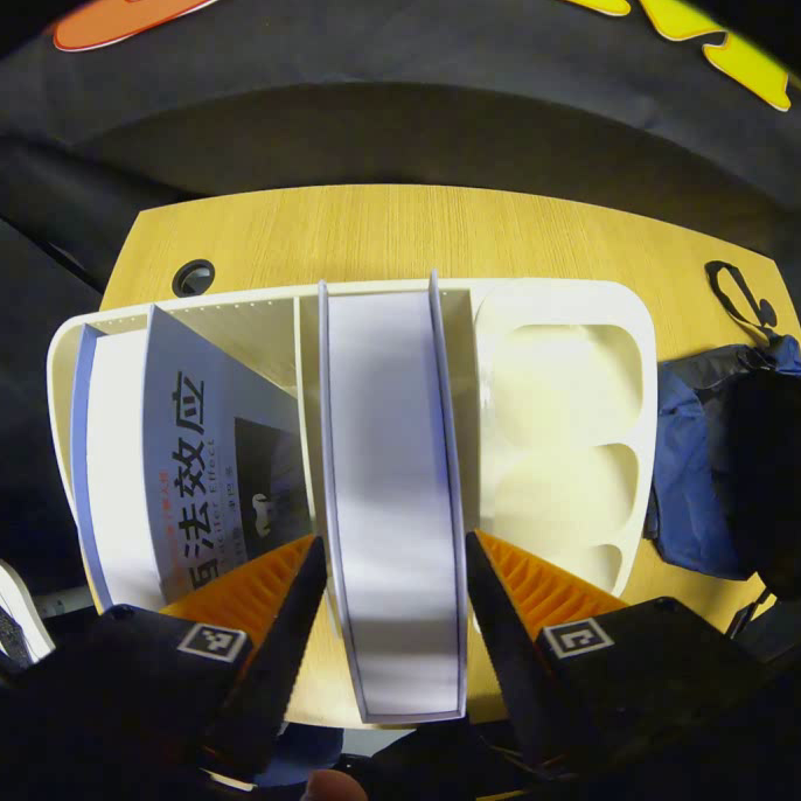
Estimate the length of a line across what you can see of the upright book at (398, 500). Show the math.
Physical span ~ 4.4 cm
Opposite edges: (325, 504), (460, 498)
Apparent span = sqrt((460 - 325)**2 + (504 - 498)**2) = 135 px
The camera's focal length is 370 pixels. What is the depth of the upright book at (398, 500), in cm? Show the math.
Distance from the camera = focal length * physical span / apparent span = 370 * 4.4 / 135 = 12.1 cm
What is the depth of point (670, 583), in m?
0.296
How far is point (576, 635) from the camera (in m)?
0.060
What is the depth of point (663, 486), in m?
0.299
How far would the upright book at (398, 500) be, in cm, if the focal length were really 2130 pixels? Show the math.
Distance from the camera = focal length * physical span / apparent span = 2130 * 4.4 / 135 = 69.4 cm
